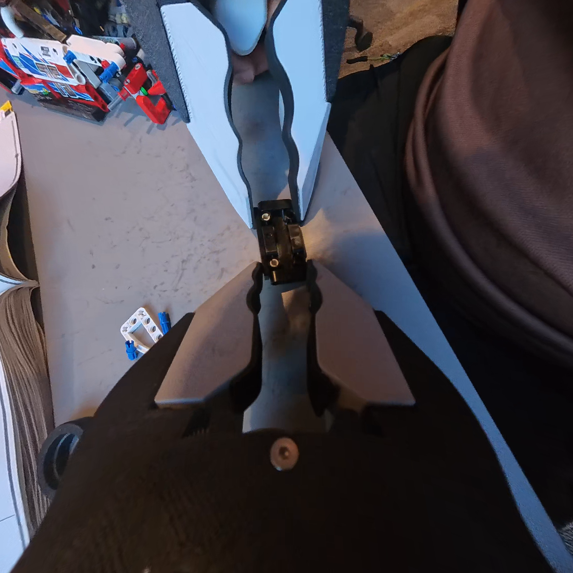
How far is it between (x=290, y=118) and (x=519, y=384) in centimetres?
24.7

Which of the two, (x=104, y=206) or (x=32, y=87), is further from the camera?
(x=32, y=87)

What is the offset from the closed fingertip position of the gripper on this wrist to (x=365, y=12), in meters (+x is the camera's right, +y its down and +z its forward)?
(0.357, -1.219, 0.929)

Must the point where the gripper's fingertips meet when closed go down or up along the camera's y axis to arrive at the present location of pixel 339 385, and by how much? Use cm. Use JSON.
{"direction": "down", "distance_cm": 4.3}

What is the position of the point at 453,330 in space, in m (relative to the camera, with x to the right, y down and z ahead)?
(0.143, 0.038, 0.206)

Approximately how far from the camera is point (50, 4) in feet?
0.70

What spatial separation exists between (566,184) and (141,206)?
26.6 centimetres

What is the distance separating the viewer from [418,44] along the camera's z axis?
0.25 metres

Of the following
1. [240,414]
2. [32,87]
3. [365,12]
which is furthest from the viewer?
[365,12]

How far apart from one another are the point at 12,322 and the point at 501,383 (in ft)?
1.22

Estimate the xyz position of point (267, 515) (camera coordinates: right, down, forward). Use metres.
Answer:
(-0.003, 0.040, 0.042)

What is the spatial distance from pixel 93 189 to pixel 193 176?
103 mm

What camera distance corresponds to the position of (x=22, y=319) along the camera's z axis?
183mm

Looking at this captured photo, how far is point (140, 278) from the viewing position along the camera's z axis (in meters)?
0.18

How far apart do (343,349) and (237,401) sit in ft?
0.12

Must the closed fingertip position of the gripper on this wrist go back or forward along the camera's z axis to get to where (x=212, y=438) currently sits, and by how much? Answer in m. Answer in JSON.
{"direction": "back", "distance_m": 0.100}

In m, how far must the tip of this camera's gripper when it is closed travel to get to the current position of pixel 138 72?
0.21

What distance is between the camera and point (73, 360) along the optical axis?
7.05 inches

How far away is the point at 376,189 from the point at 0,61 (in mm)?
383

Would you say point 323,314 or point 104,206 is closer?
point 323,314

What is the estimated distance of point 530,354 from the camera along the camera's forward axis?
18.3cm

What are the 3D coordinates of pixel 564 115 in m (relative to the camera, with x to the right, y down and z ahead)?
(0.126, -0.077, 0.109)

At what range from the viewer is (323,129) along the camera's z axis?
0.13 m

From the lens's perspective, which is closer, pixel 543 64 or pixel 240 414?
pixel 240 414

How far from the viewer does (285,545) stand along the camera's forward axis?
0.128 feet

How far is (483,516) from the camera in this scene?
0.04 metres

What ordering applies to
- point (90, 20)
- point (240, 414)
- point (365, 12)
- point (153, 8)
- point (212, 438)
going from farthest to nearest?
point (365, 12), point (90, 20), point (153, 8), point (240, 414), point (212, 438)
